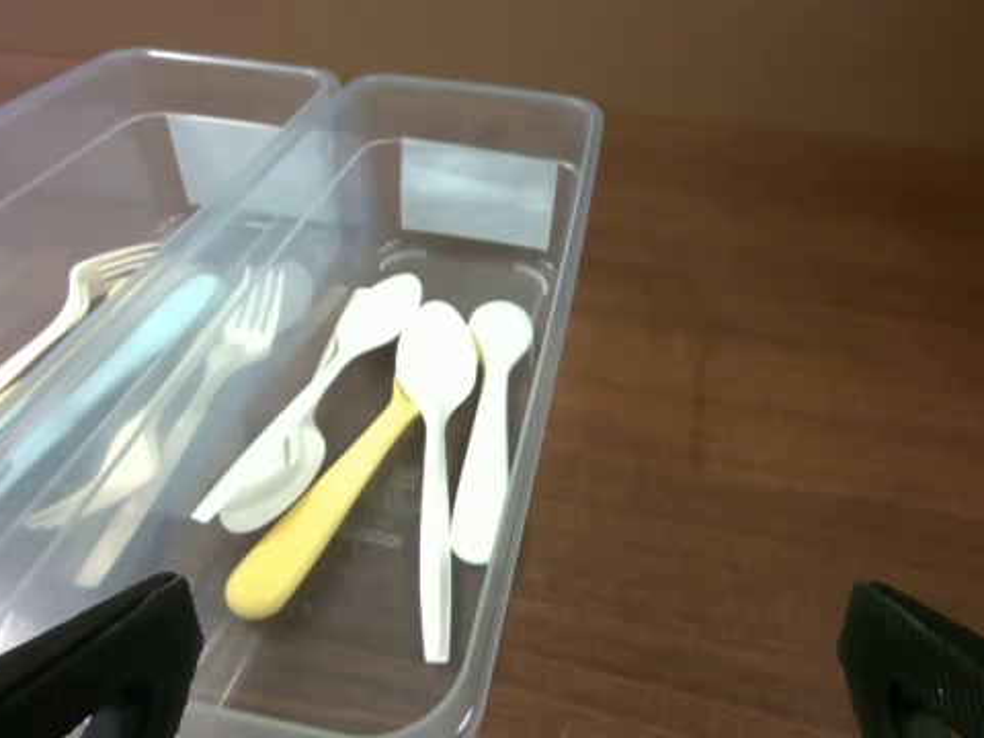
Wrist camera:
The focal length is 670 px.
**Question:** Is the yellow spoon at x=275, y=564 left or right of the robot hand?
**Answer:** Left.

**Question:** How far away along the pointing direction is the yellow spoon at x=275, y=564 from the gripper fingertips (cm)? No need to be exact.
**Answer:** The yellow spoon at x=275, y=564: 11 cm.

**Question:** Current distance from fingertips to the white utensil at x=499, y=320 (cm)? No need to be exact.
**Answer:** 26 cm from the fingertips.

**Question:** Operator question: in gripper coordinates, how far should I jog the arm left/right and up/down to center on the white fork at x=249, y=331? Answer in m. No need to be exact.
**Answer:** To line the gripper up with the white fork at x=249, y=331 in its own frame, it should move 0.14 m left and 0.05 m down.

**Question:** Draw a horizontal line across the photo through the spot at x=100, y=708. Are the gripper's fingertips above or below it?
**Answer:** In the photo, the gripper's fingertips are above the spot at x=100, y=708.

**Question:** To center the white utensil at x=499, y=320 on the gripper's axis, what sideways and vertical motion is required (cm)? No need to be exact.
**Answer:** Aligning the claw with the white utensil at x=499, y=320 in the gripper's frame takes 1 cm left and 5 cm down.

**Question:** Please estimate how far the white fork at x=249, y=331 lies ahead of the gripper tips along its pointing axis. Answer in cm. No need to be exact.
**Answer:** The white fork at x=249, y=331 is 24 cm ahead.

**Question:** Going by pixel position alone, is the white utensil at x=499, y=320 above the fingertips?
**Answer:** Yes.

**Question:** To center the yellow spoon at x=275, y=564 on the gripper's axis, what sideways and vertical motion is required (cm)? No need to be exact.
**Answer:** To line the gripper up with the yellow spoon at x=275, y=564 in its own frame, it should move 9 cm left and 9 cm down.

